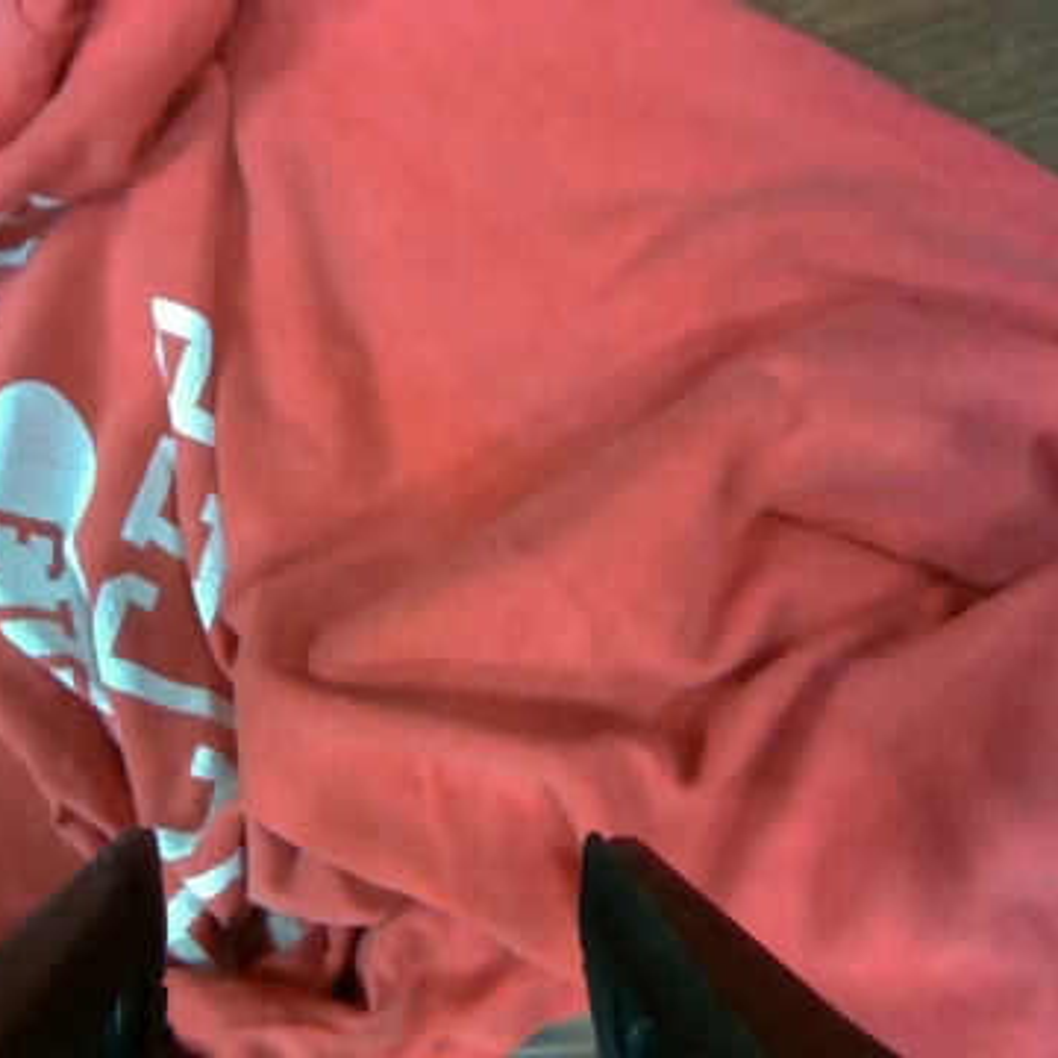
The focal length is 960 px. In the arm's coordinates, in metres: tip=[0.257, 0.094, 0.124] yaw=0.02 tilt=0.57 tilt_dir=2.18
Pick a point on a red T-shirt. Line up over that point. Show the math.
Red T-shirt: at (542, 442)
Going straight down, the gripper lands at: (589, 702)
Error right in the picture: about -0.013 m
Error up in the picture: about 0.059 m
Picture right, in the arm's axes = (cos(yaw), sin(yaw)) = (cos(0.02), sin(0.02)) = (1.000, 0.020)
Picture up, in the arm's axes = (-sin(yaw), cos(yaw)) = (-0.020, 1.000)
Move = error right * picture right + error up * picture up = -0.013 * (1.000, 0.020) + 0.059 * (-0.020, 1.000) = (-0.014, 0.059) m
New position = tip + move = (0.257, 0.094) + (-0.014, 0.059) = (0.243, 0.153) m
Length of the move = sqrt((-0.014)^2 + 0.059^2) = 0.061 m
Lined up before moving (within 0.02 m)? 0.061 >= 0.02, so no
